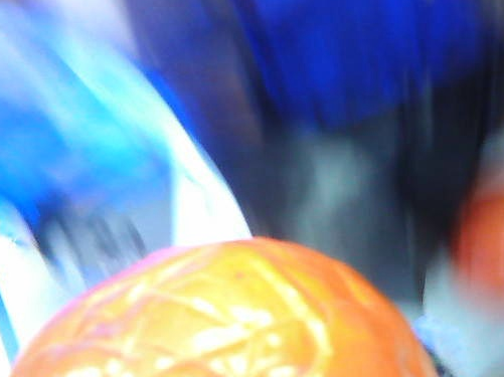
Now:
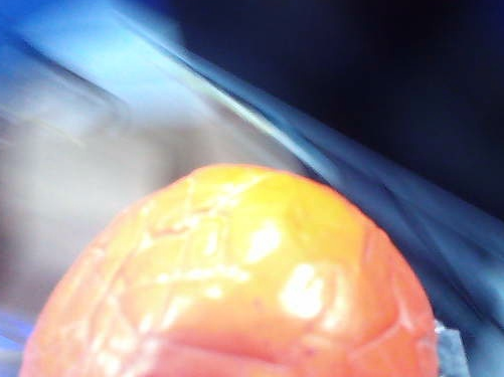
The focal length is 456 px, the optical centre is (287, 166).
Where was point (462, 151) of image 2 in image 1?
out of view
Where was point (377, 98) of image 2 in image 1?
out of view
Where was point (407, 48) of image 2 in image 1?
out of view
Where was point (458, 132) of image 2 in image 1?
out of view
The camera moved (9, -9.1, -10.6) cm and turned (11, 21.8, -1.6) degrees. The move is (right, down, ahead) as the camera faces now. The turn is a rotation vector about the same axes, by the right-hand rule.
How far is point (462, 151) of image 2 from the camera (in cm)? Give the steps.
Match in image 1: out of view, so can't triangulate
Estimated depth ≈ 33.7 cm
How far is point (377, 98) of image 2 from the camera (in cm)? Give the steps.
Match in image 1: out of view, so can't triangulate
Estimated depth ≈ 34.7 cm
